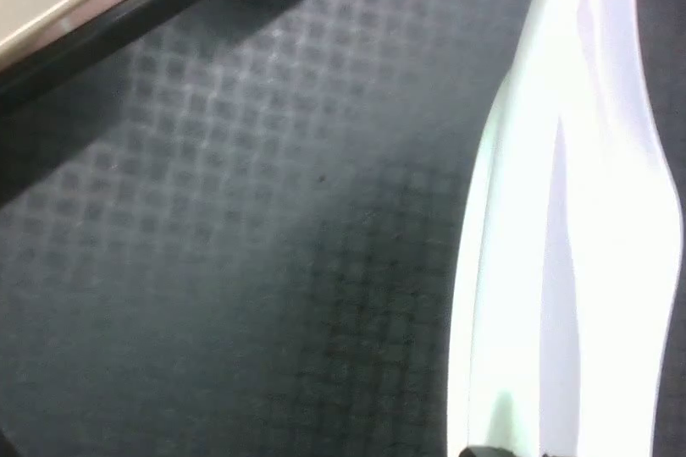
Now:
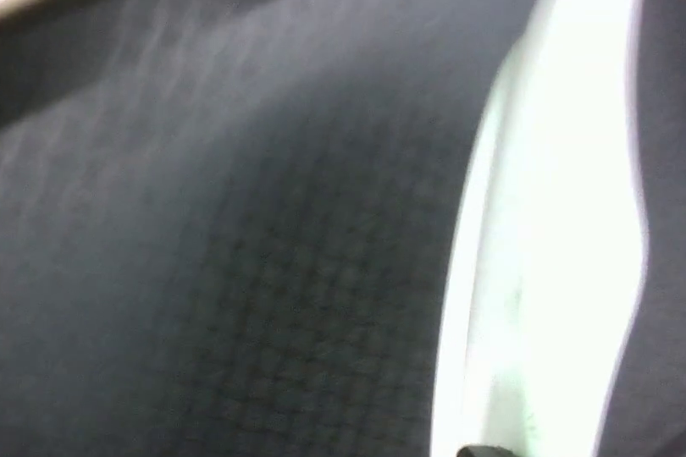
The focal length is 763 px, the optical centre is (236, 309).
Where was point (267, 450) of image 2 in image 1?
[300, 443]
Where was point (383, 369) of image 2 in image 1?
[411, 353]
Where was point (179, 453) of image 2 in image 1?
[212, 452]
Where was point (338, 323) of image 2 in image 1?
[355, 313]
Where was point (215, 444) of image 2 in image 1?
[246, 441]
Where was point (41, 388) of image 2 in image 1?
[73, 402]
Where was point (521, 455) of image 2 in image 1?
on the gripper
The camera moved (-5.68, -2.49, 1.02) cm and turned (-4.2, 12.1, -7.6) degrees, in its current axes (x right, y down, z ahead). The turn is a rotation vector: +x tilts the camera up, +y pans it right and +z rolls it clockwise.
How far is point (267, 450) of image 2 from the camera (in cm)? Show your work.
Match in image 1: (300, 443)
Lens distortion: small
Without the rotation = (300, 443) rotated by (4.2, -12.1, 7.6) degrees = (124, 383)
Disparity in x = 124 - 267 = -143 px
Pixels from centre = 124 - 236 = -112 px
Depth = (focal length * move right - pixels from centre * move ahead) / disparity = (763 * (-5.68) - (-112) * 1.02) / (-143) = (-4333.84 - (-114.24)) / (-143) = -4219.6 / (-143) = 29.5 cm
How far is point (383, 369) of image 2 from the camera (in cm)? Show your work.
Match in image 1: (411, 353)
Lens distortion: small
Without the rotation = (411, 353) rotated by (4.2, -12.1, 7.6) degrees = (244, 308)
Disparity in x = 244 - 383 = -139 px
Pixels from centre = 244 - 236 = 8 px
Depth = (focal length * move right - pixels from centre * move ahead) / disparity = (763 * (-5.68) - 8 * 1.02) / (-139) = (-4333.84 - 8.16) / (-139) = -4342 / (-139) = 31.2 cm
